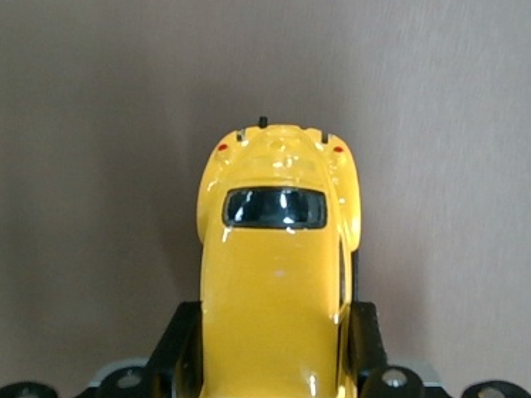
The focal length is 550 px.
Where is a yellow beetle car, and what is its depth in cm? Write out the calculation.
Position in the image: (278, 195)
Edges: (200, 288), (351, 290)
Size in the image = √((351 - 200)² + (290 - 288)²) = 151 px
True size ≈ 3.7 cm
Depth = focal length · true size / size in the image = 550 · 3.7 / 151 = 13.5 cm
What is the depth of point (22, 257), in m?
0.17
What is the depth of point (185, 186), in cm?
16.6
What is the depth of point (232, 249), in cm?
12.8
